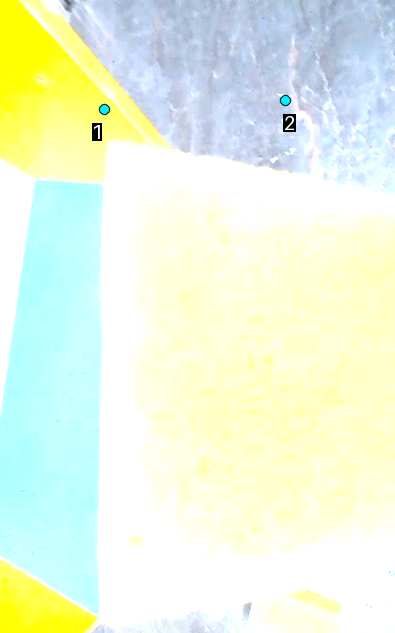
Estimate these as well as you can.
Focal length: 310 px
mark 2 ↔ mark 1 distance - 30.7 centimetres
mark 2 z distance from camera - 47.1 centimetres
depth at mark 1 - 25.4 centimetres
